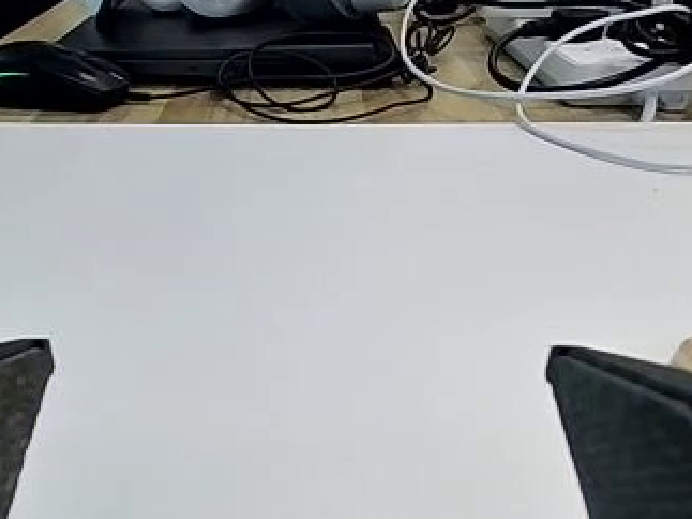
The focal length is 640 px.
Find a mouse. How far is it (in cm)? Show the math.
Position in the image: (31, 73)
Opposite edges: (49, 43), (49, 110)
Apparent size = 110 − 43 = 67 px
True size ≈ 4.8 cm
Distance from the camera = focal length × true size ÷ apparent size = 640 × 4.8 ÷ 67 = 45.9 cm
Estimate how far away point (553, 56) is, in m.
0.465
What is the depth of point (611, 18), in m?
0.439
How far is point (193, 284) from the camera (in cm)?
27.3
